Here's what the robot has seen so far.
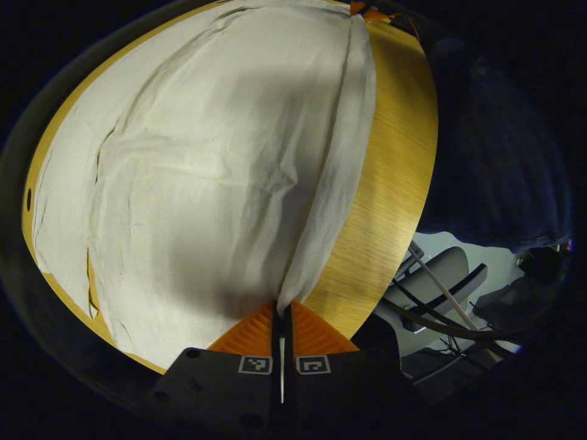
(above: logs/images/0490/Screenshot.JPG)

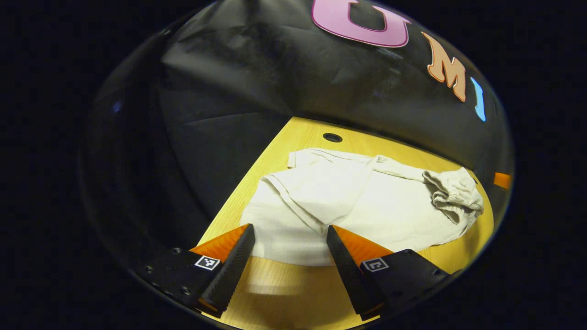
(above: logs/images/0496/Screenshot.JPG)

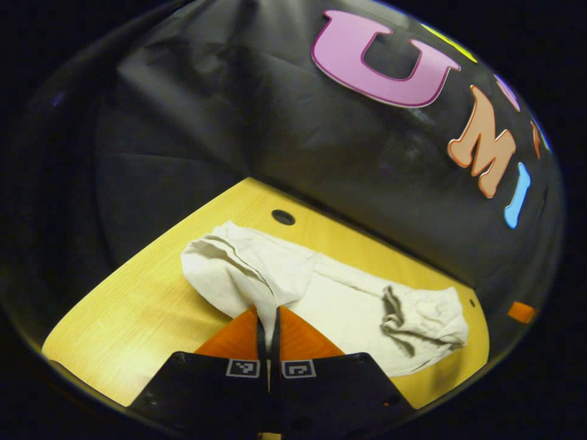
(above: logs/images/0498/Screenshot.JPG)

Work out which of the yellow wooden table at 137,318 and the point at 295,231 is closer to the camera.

the yellow wooden table at 137,318

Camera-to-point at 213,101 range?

31.3cm

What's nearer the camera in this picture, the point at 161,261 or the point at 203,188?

the point at 161,261

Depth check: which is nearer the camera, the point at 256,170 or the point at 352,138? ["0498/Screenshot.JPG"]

the point at 352,138

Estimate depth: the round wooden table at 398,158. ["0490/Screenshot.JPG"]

13.0cm

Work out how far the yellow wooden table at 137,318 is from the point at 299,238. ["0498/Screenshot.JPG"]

29.4cm

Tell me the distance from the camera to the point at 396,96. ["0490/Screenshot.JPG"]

12.4cm

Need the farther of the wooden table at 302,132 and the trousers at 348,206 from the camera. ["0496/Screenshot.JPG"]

the wooden table

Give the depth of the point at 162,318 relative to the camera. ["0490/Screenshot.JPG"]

13.1cm

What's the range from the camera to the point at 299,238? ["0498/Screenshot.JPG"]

35.8cm

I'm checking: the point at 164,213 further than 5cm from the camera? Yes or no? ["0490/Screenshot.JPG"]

yes

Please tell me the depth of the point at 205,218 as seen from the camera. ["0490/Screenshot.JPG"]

12.7cm

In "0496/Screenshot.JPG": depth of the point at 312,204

17.2cm

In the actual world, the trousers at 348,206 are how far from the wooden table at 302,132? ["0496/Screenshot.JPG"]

25.8cm

